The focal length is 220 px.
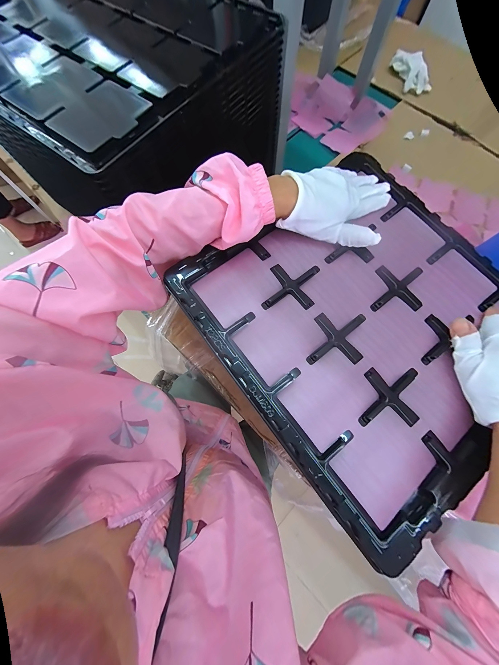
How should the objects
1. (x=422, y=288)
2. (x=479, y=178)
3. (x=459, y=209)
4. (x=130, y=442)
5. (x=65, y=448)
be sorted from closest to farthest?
(x=65, y=448), (x=130, y=442), (x=422, y=288), (x=459, y=209), (x=479, y=178)

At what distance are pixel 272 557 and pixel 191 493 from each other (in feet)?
0.317

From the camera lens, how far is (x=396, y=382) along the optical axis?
0.242 meters

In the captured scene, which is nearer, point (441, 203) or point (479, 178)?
point (441, 203)

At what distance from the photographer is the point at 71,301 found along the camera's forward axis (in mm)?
173

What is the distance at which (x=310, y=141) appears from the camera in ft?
1.888

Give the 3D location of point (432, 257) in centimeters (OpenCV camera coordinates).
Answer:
(23.8, -9.8, 28.4)

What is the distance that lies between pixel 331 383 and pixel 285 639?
7.37 inches

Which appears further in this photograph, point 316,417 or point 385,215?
point 385,215

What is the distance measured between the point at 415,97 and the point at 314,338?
83.8 cm

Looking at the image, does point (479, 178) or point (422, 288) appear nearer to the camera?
point (422, 288)

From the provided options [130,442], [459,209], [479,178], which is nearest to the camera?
[130,442]

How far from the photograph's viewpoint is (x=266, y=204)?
0.761 ft

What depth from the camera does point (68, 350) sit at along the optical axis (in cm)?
19.0

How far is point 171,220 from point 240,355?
0.508ft

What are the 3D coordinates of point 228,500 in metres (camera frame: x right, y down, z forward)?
(-0.021, 0.173, 0.225)

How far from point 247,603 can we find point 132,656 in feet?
0.284

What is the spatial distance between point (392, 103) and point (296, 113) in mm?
270

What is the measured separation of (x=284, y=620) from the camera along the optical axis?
0.151 metres

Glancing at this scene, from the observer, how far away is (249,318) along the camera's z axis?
0.833 ft

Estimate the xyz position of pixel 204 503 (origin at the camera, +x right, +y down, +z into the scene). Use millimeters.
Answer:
(-45, 170, 217)

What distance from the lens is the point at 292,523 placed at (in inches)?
37.09

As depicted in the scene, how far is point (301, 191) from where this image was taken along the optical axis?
0.234m
